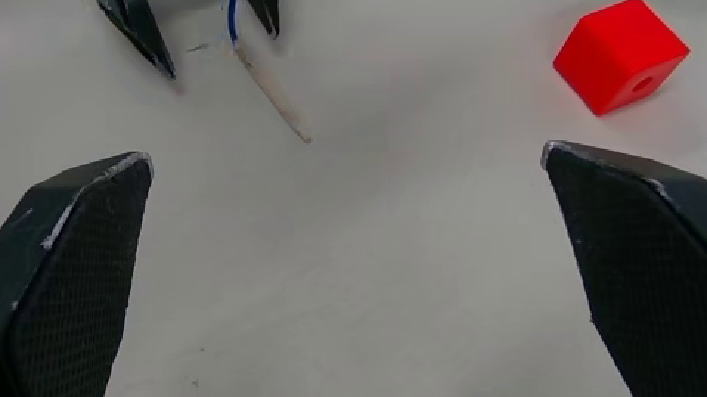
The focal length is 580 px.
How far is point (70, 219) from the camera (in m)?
0.07
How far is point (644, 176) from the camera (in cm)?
7.6
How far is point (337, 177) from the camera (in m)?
0.20
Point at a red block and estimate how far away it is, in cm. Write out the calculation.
Pixel: (620, 53)
Edge pixels: (577, 94), (658, 16)
Size in pixels = sqrt((658 - 577)^2 + (94 - 16)^2) = 112 px
Physical size: about 4.0 cm
Depth = focal length * physical size / size in pixels = 580 * 4.0 / 112 = 20.7 cm
